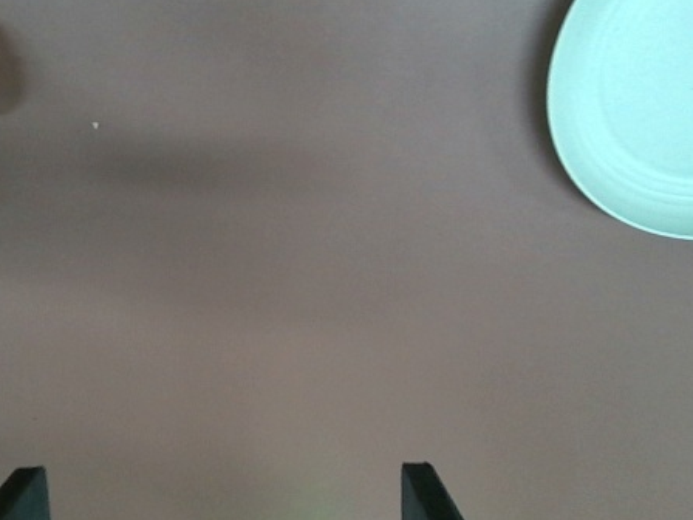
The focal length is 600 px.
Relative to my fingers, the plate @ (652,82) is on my right.
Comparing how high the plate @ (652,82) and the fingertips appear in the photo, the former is higher.
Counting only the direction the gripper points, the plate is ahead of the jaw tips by 231 mm.
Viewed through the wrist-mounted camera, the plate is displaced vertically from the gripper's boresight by 145 mm up.
